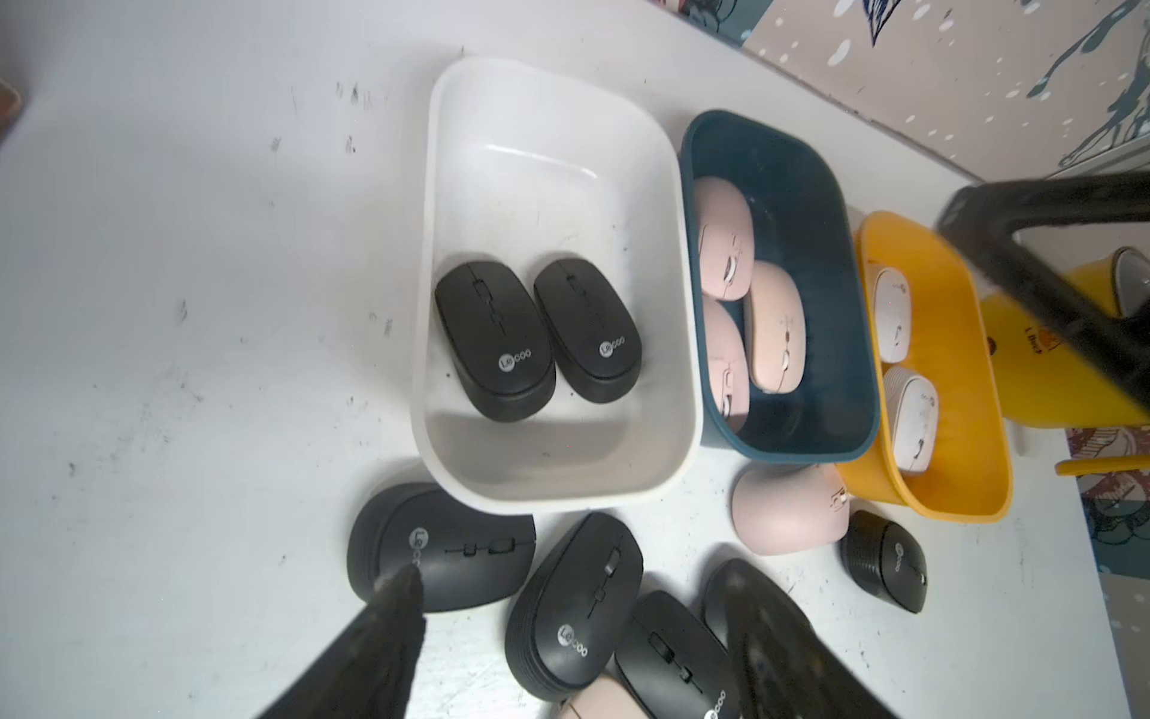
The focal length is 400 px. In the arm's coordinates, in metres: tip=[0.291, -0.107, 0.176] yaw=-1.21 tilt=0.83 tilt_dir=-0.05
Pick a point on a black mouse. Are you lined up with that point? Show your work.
Black mouse: at (489, 313)
Where the gripper would land if lowered straight down: (470, 521)
Offset right in the image ≈ 0.003 m
Offset up in the image ≈ 0.111 m
Image right, in the arm's axes = (cos(yaw), sin(yaw)) = (cos(-1.21), sin(-1.21)) = (0.353, -0.936)
Image up, in the arm's axes = (-sin(yaw), cos(yaw)) = (0.936, 0.353)
Move = offset right · image right + offset up · image up = 0.003 · (0.353, -0.936) + 0.111 · (0.936, 0.353) = (0.105, 0.036) m
Target = tip + move = (0.291, -0.107) + (0.105, 0.036) = (0.396, -0.071) m
Distance to move = √(0.105² + 0.036²) = 0.111 m
Lined up (within 0.02 m)? 0.111 ≥ 0.02, so no
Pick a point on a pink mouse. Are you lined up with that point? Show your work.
Pink mouse: at (720, 203)
Where the gripper would land if lowered straight down: (470, 521)
Offset right in the image ≈ 0.183 m
Offset up in the image ≈ 0.218 m
Image right, in the arm's axes = (cos(yaw), sin(yaw)) = (cos(-1.21), sin(-1.21)) = (0.353, -0.936)
Image up, in the arm's axes = (-sin(yaw), cos(yaw)) = (0.936, 0.353)
Move = offset right · image right + offset up · image up = 0.183 · (0.353, -0.936) + 0.218 · (0.936, 0.353) = (0.269, -0.094) m
Target = tip + move = (0.291, -0.107) + (0.269, -0.094) = (0.560, -0.201) m
Distance to move = √(0.269² + (-0.094)²) = 0.285 m
Lined up (within 0.02 m)? 0.285 ≥ 0.02, so no
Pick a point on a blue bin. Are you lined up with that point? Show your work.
Blue bin: at (812, 425)
Where the gripper would land if lowered straight down: (470, 521)
Offset right in the image ≈ 0.271 m
Offset up in the image ≈ 0.056 m
Image right, in the arm's axes = (cos(yaw), sin(yaw)) = (cos(-1.21), sin(-1.21)) = (0.353, -0.936)
Image up, in the arm's axes = (-sin(yaw), cos(yaw)) = (0.936, 0.353)
Move = offset right · image right + offset up · image up = 0.271 · (0.353, -0.936) + 0.056 · (0.936, 0.353) = (0.148, -0.234) m
Target = tip + move = (0.291, -0.107) + (0.148, -0.234) = (0.439, -0.341) m
Distance to move = √(0.148² + (-0.234)²) = 0.277 m
Lined up (within 0.02 m)? 0.277 ≥ 0.02, so no
